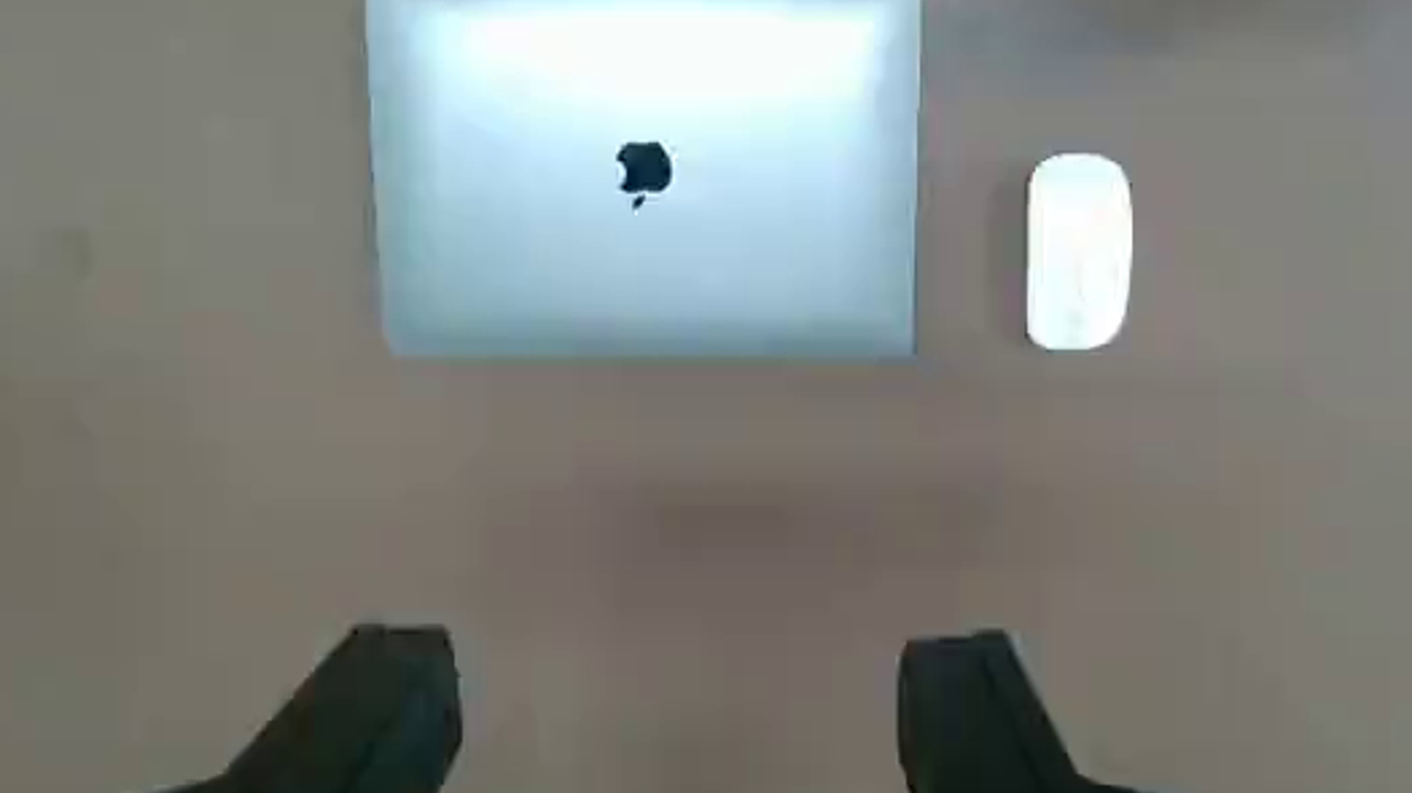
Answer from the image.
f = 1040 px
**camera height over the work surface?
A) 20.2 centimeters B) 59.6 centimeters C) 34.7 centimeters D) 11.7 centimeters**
B)

